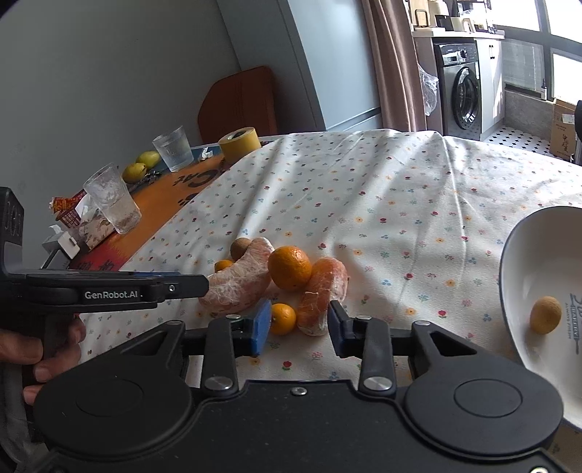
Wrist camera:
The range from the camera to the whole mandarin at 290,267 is 22 cm.
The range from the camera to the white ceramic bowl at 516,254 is 16 cm.
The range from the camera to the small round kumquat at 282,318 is 20 cm.
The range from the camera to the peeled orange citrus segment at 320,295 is 20 cm.
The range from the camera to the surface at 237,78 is 103 cm.
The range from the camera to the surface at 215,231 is 34 cm.
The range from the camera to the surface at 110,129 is 92 cm.
